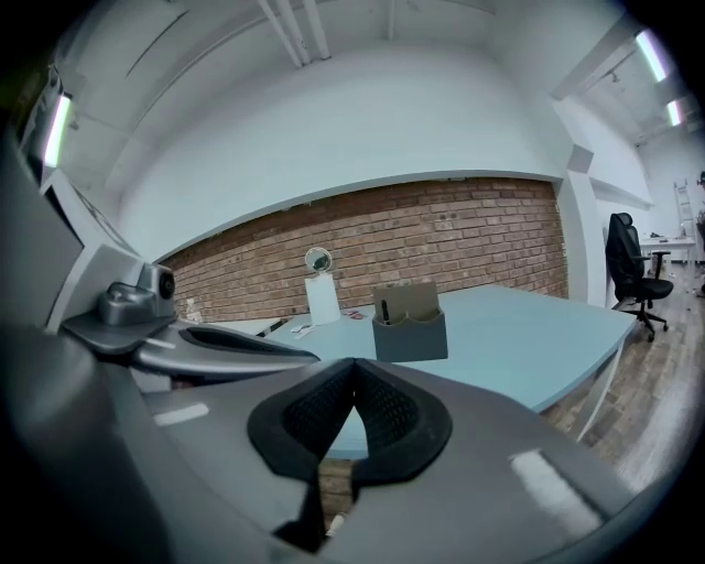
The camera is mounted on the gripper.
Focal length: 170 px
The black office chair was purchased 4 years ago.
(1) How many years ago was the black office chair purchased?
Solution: 4 years ago
(2) Which sits in front relative to the camera, the point at (269,310) or the point at (410,324)? Return JSON.
Solution: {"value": "point at (410,324)"}
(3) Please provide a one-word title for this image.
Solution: Workspace
(4) please estimate depth for the point at (207,269)
I need it in mm. Return JSON.
Solution: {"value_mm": 1063}
(5) Estimate the distance from the camera to the point at (421,303). I need it in mm. Return JSON.
Solution: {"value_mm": 373}
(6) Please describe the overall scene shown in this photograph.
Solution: A wide-angle view from a gripper shows a pale blue table in a room with white upper walls and a section of exposed brick. A grey compartmented container and a few other small items rest on the table. Another part of the robotic equipment is visible on the left, and a black office chair stands in the background on the right.
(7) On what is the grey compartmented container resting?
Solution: On the pale blue table
